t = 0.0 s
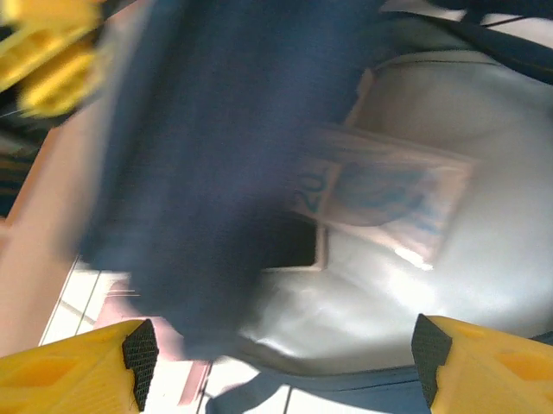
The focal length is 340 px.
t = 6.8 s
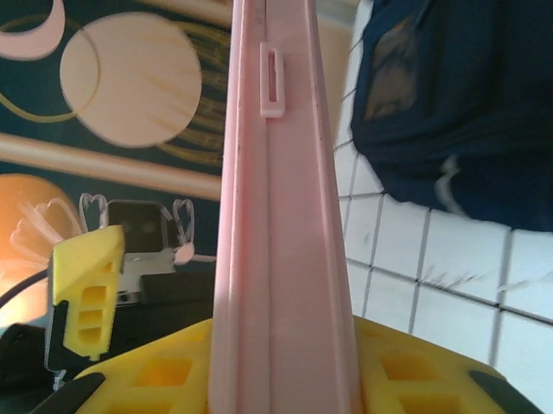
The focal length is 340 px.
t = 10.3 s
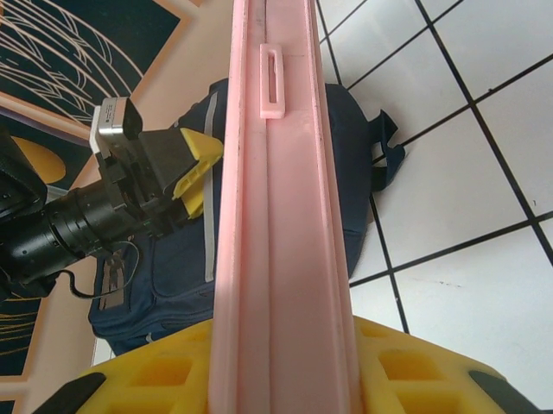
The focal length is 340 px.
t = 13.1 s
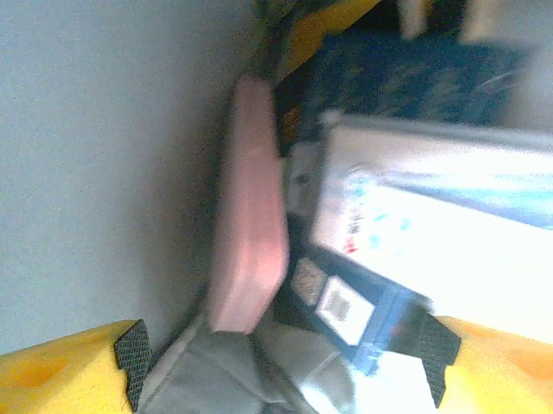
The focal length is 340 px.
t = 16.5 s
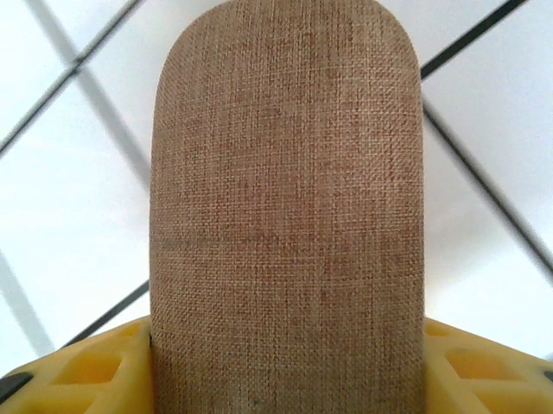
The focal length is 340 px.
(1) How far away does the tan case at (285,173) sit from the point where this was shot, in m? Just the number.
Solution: 0.063
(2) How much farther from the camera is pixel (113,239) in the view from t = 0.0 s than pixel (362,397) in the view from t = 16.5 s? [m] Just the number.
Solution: 0.125
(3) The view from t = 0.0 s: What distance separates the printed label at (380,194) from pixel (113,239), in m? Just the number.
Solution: 0.205
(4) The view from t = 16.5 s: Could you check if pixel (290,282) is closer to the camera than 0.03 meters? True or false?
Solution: False
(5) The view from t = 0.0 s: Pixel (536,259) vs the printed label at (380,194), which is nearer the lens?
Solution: pixel (536,259)
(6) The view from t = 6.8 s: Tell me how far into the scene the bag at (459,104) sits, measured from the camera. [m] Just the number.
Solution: 0.209
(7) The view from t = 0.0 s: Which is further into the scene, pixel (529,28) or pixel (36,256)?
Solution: pixel (36,256)
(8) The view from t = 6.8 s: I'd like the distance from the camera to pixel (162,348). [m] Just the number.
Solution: 0.073
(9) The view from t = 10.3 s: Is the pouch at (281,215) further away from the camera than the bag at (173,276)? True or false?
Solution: False
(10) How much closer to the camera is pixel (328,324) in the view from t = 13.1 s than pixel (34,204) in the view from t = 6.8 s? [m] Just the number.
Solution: 0.373
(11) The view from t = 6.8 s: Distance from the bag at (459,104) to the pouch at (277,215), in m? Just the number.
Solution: 0.189
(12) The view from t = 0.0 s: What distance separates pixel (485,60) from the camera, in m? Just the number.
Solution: 0.298
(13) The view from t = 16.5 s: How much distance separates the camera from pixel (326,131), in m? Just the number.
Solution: 0.062
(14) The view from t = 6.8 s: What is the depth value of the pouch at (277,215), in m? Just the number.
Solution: 0.072
